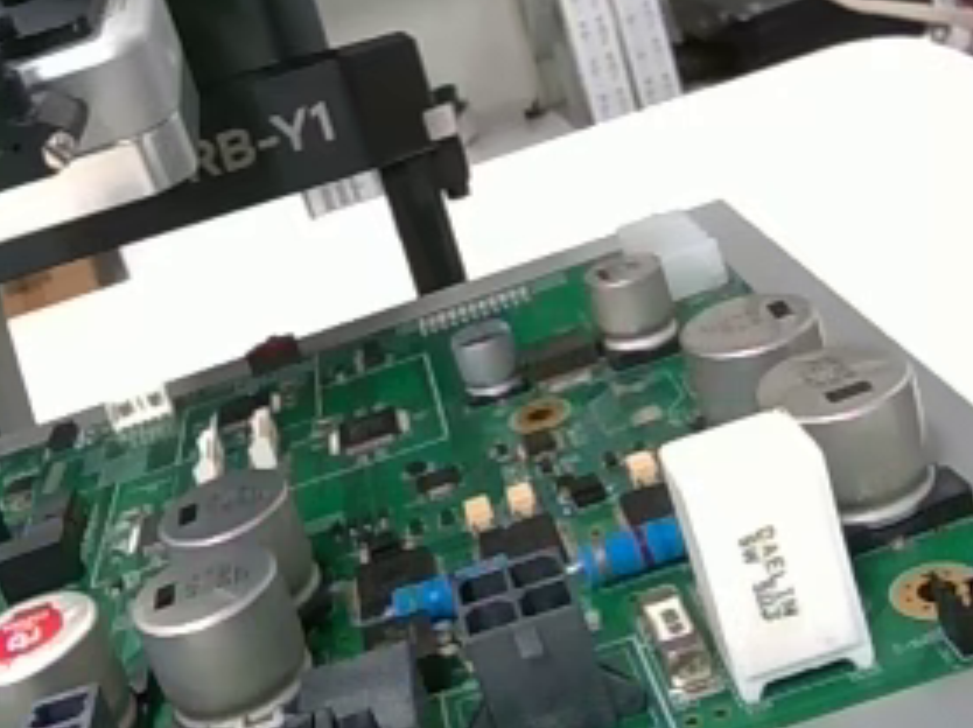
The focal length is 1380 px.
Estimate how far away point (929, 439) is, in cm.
18.1
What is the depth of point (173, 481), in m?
0.246
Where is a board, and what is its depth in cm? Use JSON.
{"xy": [120, 491], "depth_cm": 25.0}
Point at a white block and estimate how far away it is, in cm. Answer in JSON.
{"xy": [761, 523], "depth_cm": 14.1}
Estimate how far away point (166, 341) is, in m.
0.767
